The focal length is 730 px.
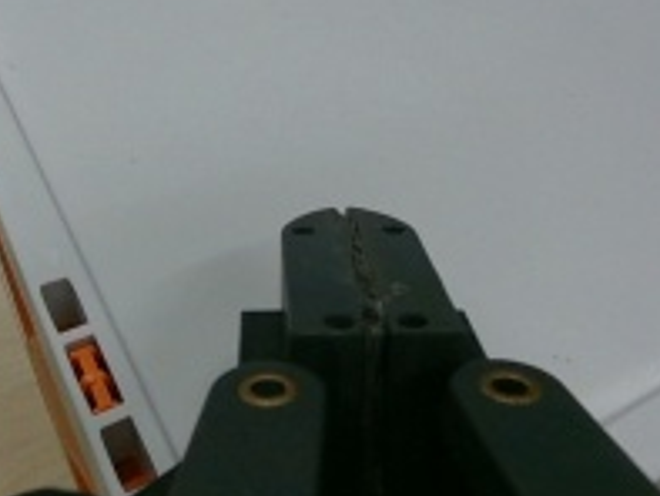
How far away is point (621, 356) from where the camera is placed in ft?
0.315

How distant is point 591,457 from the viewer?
0.062 m

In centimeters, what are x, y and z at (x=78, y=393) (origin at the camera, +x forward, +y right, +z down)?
(8.6, -3.0, 1.8)

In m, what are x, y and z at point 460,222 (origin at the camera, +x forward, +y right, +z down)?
(0.115, 0.020, -0.004)

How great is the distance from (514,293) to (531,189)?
1.64 inches

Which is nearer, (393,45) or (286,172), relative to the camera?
(286,172)

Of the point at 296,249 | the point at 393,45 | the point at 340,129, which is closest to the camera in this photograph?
the point at 296,249

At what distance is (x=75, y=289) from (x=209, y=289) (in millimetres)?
25

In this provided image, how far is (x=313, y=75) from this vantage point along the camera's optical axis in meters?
0.155

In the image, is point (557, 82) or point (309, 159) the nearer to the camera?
point (309, 159)

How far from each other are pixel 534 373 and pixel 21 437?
248 millimetres

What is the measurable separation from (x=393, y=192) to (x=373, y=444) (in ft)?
0.166

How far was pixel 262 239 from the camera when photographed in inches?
4.13

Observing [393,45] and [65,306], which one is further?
[393,45]

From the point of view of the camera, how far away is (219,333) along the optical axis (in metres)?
0.092

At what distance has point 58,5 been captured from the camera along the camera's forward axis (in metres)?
0.163

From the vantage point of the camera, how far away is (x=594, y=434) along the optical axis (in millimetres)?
65

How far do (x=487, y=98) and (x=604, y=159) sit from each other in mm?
27

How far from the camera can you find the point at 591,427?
0.214 feet

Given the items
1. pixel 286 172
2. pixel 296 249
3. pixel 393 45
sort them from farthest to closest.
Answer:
pixel 393 45 → pixel 286 172 → pixel 296 249

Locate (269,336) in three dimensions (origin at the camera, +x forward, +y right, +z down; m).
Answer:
(0.083, -0.007, 0.010)

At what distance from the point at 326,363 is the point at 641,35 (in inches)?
5.52

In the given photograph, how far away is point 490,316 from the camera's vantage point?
0.323 feet
